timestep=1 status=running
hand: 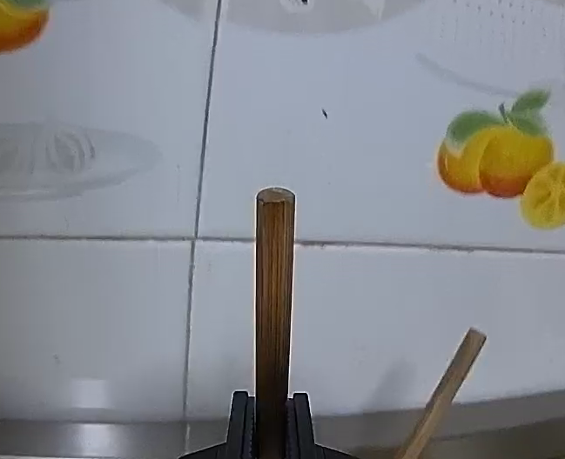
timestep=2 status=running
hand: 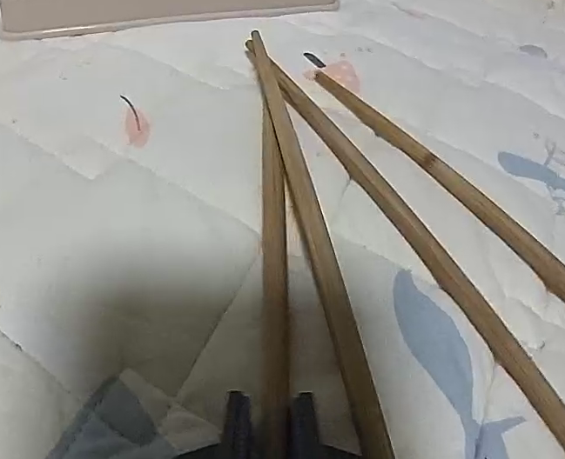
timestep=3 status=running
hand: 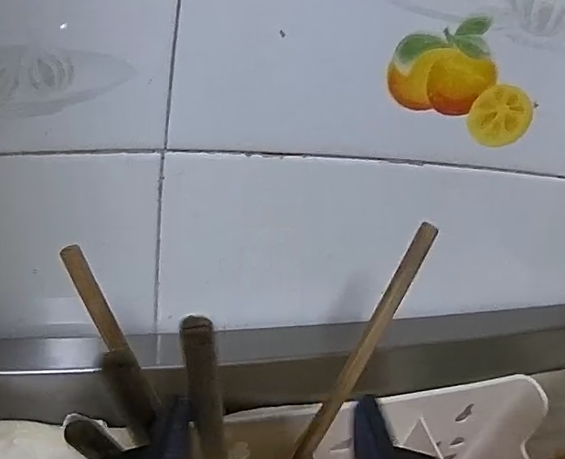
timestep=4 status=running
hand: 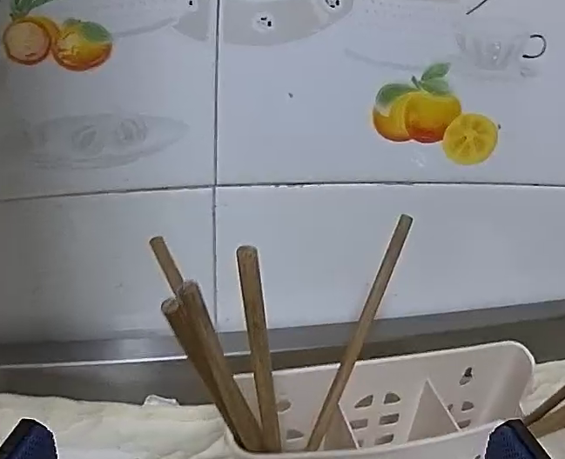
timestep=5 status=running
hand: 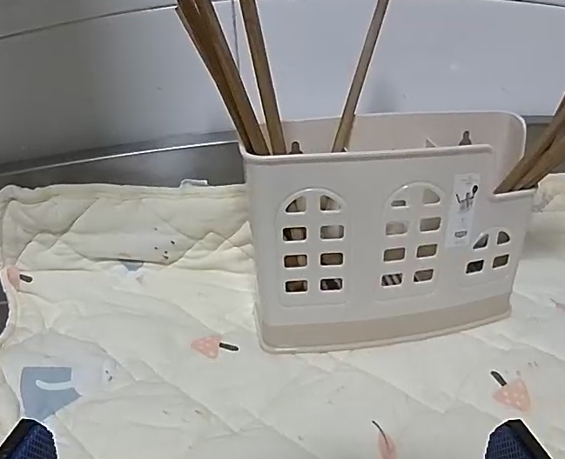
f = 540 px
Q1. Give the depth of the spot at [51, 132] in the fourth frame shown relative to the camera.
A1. 295 mm.

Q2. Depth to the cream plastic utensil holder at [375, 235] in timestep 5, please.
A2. 320 mm.

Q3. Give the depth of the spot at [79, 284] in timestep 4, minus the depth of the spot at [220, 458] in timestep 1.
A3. 243 mm.

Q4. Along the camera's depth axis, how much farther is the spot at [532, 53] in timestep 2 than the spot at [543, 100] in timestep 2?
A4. 46 mm.

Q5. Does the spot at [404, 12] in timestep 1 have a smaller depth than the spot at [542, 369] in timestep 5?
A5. Yes.

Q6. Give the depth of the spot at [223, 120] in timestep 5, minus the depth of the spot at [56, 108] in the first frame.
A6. 245 mm.

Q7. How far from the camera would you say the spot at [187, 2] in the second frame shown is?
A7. 256 mm.

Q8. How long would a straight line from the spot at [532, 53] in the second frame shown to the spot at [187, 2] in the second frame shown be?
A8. 218 mm.

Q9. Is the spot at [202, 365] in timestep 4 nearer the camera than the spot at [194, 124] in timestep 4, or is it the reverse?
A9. The spot at [202, 365] in timestep 4.

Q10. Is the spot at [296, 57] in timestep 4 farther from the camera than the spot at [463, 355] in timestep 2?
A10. Yes.

